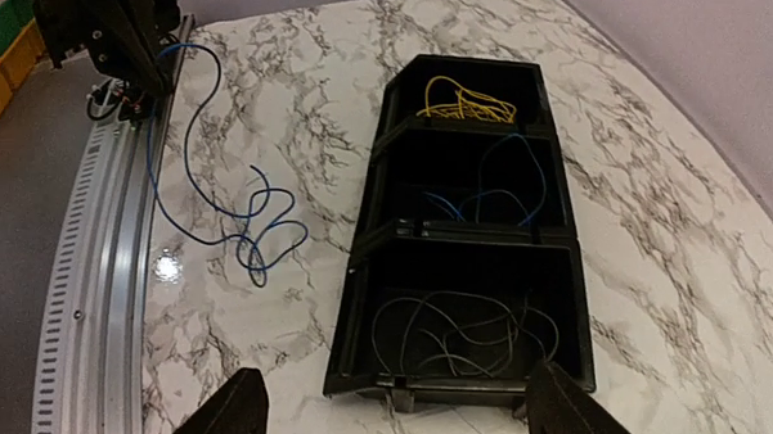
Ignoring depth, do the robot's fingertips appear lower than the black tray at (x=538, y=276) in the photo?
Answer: yes
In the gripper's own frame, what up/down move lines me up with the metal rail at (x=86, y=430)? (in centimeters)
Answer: down by 23.2
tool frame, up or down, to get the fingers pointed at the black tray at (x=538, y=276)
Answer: down
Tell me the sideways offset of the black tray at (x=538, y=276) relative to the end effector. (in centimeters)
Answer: right by 11.5
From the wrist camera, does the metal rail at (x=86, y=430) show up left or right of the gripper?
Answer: left
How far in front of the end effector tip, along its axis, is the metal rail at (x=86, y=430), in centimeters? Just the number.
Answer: 8.3
